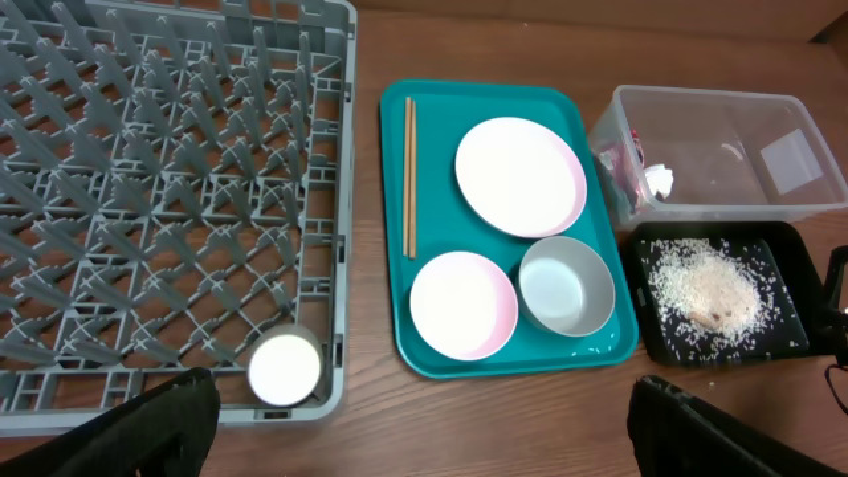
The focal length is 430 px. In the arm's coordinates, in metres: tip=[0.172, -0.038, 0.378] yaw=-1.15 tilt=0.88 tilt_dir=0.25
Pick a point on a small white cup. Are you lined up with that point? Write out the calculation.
Small white cup: at (286, 369)
Spot straight below the gripper: (346, 418)
Gap right in the picture ≈ -0.055 m
Gap up in the picture ≈ 0.036 m
Picture right, in the arm's axes = (cos(yaw), sin(yaw)) = (cos(-1.15), sin(-1.15)) = (0.408, -0.913)
Picture up, in the arm's axes = (-sin(yaw), cos(yaw)) = (0.913, 0.408)
Move = gap right × picture right + gap up × picture up = -0.055 × (0.408, -0.913) + 0.036 × (0.913, 0.408) = (0.010, 0.065) m
Goal = tip + move = (0.172, -0.038) + (0.010, 0.065) = (0.182, 0.027) m
Distance to move = √(0.010² + 0.065²) = 0.066 m
Lined up (within 0.02 m)? 0.066 ≥ 0.02, so no
